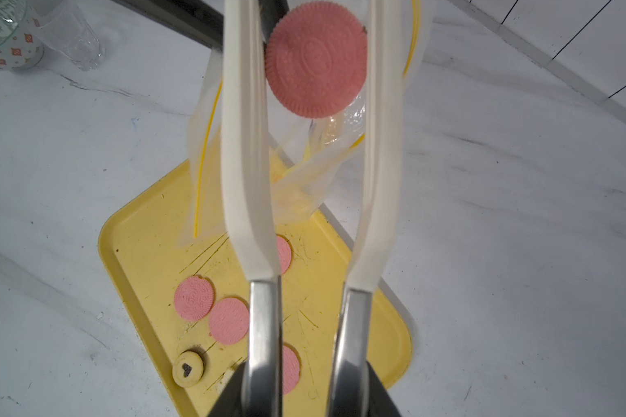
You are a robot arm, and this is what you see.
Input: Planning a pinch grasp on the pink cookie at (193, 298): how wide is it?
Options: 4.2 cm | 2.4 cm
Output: 4.2 cm
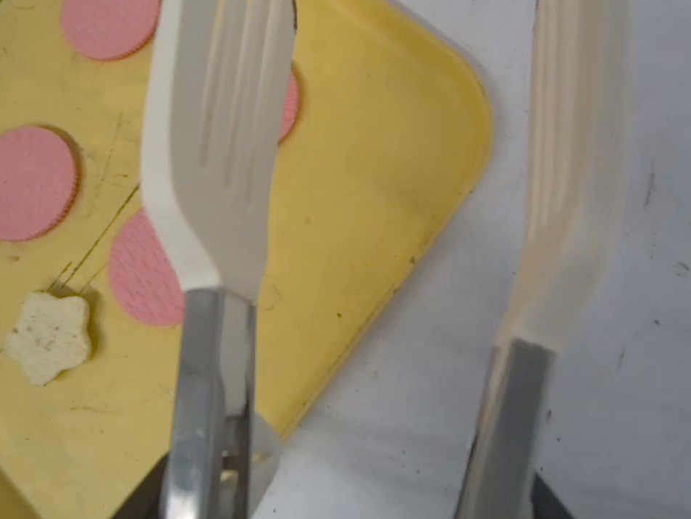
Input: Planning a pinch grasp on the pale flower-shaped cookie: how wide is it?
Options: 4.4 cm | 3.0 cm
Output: 3.0 cm
